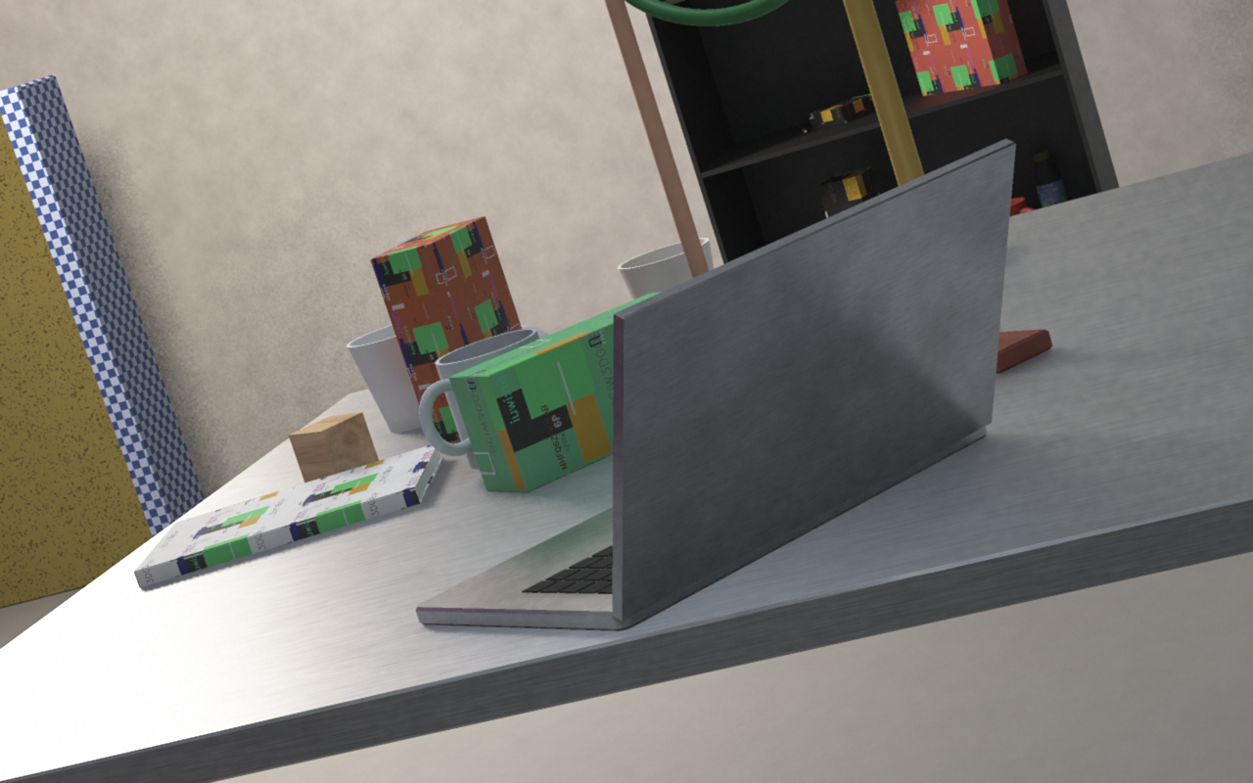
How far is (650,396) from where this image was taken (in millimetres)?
1473

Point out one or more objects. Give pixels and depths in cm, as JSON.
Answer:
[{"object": "cube", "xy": [333, 445], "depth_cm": 226.6}, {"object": "box", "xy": [443, 301], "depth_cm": 225.4}]

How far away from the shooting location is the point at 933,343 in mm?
1639

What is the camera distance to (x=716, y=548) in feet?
5.14

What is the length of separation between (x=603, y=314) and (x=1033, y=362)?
362mm

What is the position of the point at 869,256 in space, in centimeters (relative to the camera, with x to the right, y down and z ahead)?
(13.9, -7.7, 156.2)

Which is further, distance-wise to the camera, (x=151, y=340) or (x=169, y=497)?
(x=151, y=340)

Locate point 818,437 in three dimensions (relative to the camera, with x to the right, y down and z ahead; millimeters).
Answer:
(112, 27, 1596)

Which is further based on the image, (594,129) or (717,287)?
(594,129)

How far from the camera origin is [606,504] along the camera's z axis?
1.87 meters

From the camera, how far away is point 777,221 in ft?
14.98

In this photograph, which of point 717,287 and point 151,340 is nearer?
point 717,287

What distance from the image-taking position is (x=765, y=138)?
447.6cm

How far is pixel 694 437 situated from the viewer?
4.966 feet

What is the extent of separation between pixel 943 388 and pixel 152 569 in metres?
0.72

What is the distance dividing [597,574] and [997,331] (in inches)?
11.41

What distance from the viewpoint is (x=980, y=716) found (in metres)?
3.11

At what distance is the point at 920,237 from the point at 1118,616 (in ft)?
5.92
